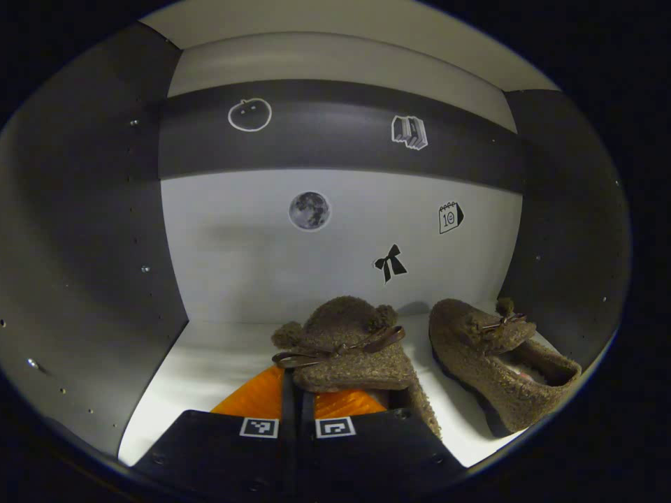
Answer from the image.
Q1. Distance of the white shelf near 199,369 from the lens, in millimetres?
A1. 168 millimetres

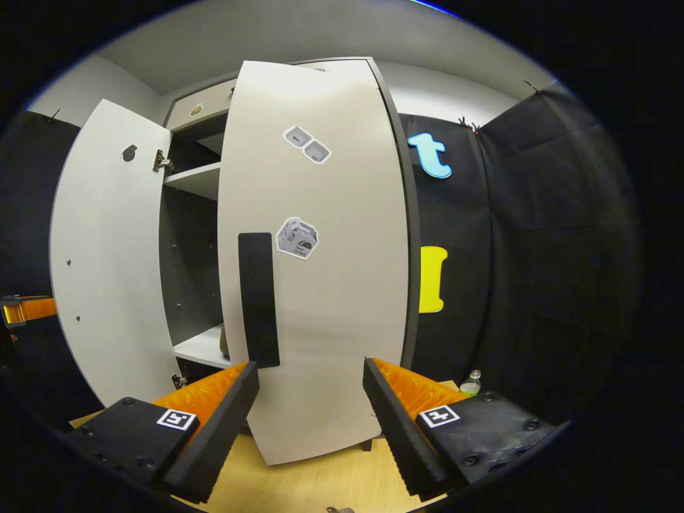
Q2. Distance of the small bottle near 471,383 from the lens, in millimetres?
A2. 488 millimetres

